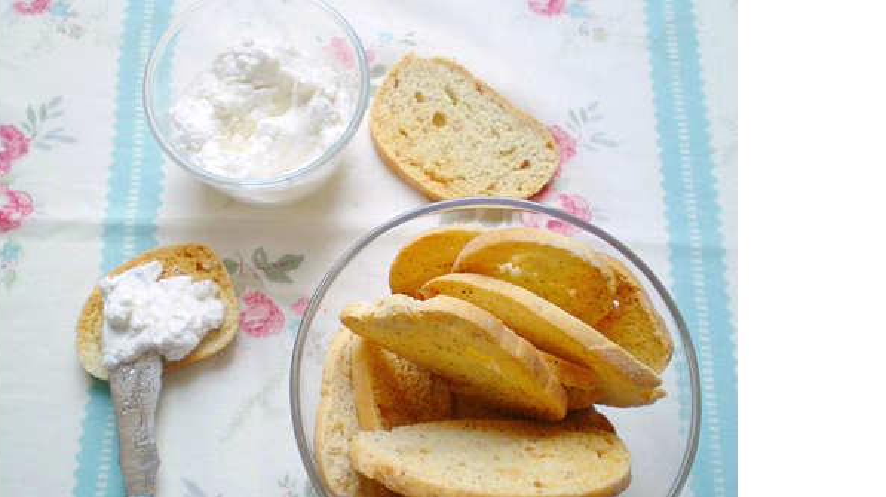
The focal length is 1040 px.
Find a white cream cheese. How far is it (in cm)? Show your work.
Position in the image: (261, 112)
Opposite edges: (177, 129), (349, 92)
Size in the image = √((349 − 177)² + (129 − 92)²) = 176 px
Real size ≈ 7.9 cm
Distance from the camera = focal length × real size / size in the image = 1040 × 7.9 / 176 = 46.7 cm
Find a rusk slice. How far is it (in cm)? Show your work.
Position in the image: (494, 462)
Opposite edges: (352, 459), (628, 465)
Size in the image = √((628 − 352)² + (465 − 459)²) = 276 px
Real size ≈ 10.1 cm
Distance from the camera = focal length × real size / size in the image = 1040 × 10.1 / 276 = 38.1 cm
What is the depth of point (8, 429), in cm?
45.2
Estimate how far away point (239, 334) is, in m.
0.459
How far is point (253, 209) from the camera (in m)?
0.477
